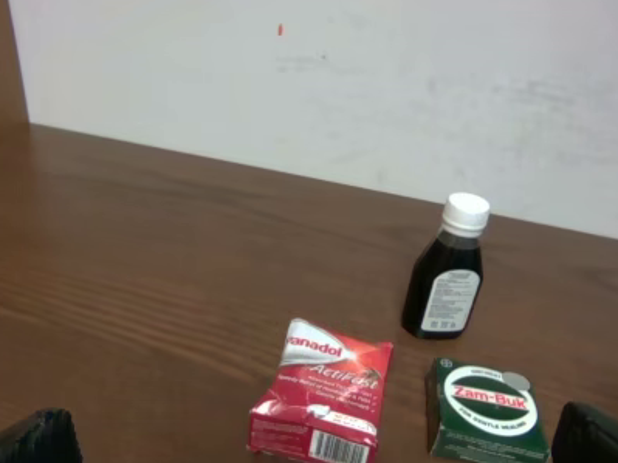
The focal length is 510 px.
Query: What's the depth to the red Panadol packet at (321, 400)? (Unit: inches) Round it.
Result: 11 in
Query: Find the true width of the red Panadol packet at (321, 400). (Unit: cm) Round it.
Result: 6 cm
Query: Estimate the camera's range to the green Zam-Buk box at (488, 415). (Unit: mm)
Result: 292 mm
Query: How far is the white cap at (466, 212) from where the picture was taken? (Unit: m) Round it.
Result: 0.33 m
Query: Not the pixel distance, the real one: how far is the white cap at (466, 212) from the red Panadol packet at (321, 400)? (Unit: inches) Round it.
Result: 6 in
